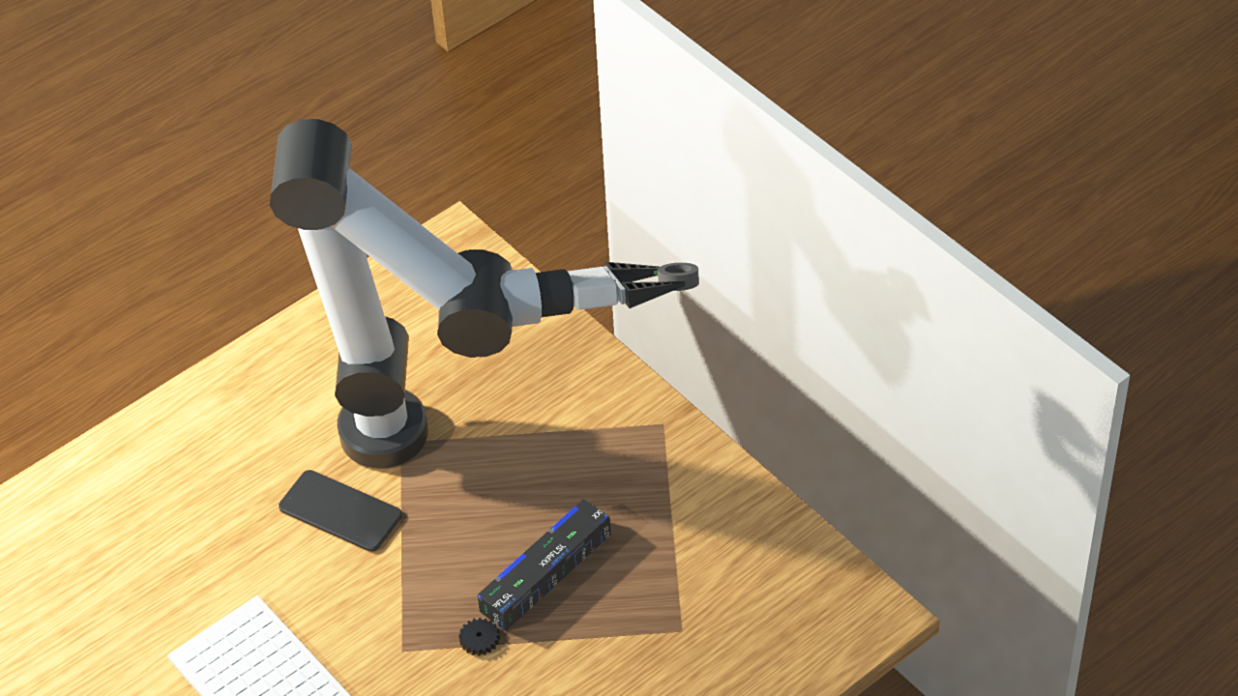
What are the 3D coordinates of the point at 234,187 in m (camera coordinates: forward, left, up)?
(4.566, 0.676, 0.283)

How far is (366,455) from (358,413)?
0.248 feet

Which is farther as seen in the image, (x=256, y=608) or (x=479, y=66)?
(x=479, y=66)

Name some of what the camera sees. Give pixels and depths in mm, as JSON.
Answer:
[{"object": "gear", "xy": [479, 636], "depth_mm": 3077}, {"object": "phone", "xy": [340, 510], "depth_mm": 3197}]

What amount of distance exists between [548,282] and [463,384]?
1.239ft

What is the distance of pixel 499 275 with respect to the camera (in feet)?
9.792

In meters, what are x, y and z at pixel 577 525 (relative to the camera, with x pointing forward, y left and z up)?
(3.132, 0.050, -0.214)

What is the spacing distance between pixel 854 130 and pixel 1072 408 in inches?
62.09

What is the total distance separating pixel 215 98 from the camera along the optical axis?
4714 millimetres

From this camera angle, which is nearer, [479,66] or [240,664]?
[240,664]

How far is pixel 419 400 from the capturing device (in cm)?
327.4

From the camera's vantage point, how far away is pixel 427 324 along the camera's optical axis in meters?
3.401

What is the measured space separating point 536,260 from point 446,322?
58.07 inches

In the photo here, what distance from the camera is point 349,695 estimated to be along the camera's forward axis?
9.892 ft

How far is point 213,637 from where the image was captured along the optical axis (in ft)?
10.077

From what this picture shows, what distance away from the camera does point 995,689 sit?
11.937 ft

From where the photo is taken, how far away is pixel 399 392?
10.318 ft
